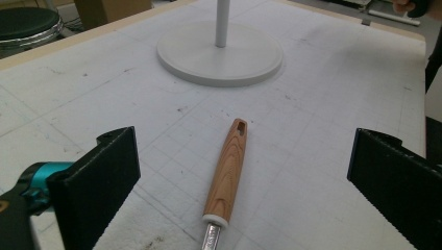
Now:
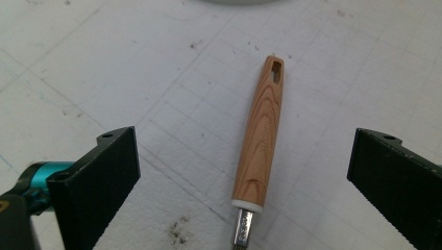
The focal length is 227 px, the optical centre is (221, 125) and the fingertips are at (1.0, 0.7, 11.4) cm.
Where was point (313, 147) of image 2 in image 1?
[269, 184]
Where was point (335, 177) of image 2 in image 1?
[287, 207]
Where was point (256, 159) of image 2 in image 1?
[224, 184]
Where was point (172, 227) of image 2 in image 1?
[148, 246]
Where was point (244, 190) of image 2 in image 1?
[213, 206]
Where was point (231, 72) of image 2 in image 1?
[208, 129]
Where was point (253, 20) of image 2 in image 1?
[226, 96]
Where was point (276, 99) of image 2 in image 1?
[241, 145]
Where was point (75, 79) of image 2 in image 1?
[80, 126]
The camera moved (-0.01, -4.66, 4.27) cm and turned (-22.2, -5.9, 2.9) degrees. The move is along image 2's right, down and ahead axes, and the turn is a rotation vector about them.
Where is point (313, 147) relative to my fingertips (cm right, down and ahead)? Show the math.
Same point in image 1: (269, 184)
Lens distortion: small
Without the rotation = (269, 184) rotated by (22.2, 5.9, -2.9) degrees = (294, 92)
Parallax in y = 92 - 147 = -55 px
Pixels from centre = 92 - 125 = -33 px
Depth = (focal length * move down - pixels from centre * move ahead) / parallax = (227 * (-4.66) - (-33) * 4.27) / (-55) = (-1057.82 - (-140.91)) / (-55) = -916.91 / (-55) = 16.7 cm
Right of the camera = (x - centre x) * depth / focal length = (313 - 221) * 16.7 / 227 = 6.8 cm
Down from the camera = (y - centre y) * depth / focal length = (147 - 125) * 16.7 / 227 = 1.6 cm
From the fingertips = (right, down, depth) - fingertips = (6.8, 1.6, 16.7) - (1.0, 0.7, 11.4) = (5.8, 0.9, 5.3) cm
Would the fingertips close on that exact spot? no
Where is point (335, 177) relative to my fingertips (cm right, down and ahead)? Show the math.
Same point in image 1: (287, 207)
Lens distortion: small
Without the rotation = (287, 207) rotated by (22.2, 5.9, -2.9) degrees = (311, 113)
Parallax in y = 113 - 177 = -64 px
Pixels from centre = 113 - 125 = -12 px
Depth = (focal length * move down - pixels from centre * move ahead) / parallax = (227 * (-4.66) - (-12) * 4.27) / (-64) = (-1057.82 - (-51.24)) / (-64) = -1006.58 / (-64) = 15.7 cm
Right of the camera = (x - centre x) * depth / focal length = (335 - 221) * 15.7 / 227 = 7.9 cm
Down from the camera = (y - centre y) * depth / focal length = (177 - 125) * 15.7 / 227 = 3.6 cm
From the fingertips = (right, down, depth) - fingertips = (7.9, 3.6, 15.7) - (1.0, 0.7, 11.4) = (6.9, 2.9, 4.3) cm
Would the fingertips close on that exact spot? no
